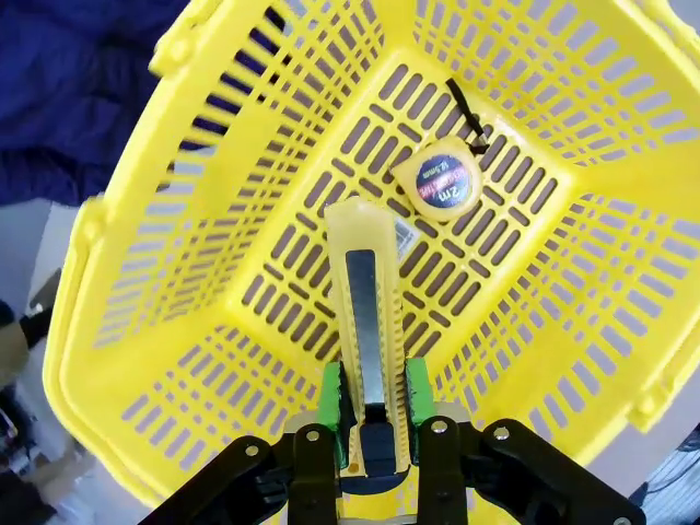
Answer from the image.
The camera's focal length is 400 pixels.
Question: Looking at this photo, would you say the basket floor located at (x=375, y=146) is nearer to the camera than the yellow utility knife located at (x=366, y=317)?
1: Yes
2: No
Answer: 2: No

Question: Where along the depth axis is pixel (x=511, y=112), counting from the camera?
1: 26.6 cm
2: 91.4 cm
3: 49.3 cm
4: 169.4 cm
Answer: 1: 26.6 cm

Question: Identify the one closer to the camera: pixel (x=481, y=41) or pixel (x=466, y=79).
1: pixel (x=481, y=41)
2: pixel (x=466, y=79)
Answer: 1: pixel (x=481, y=41)

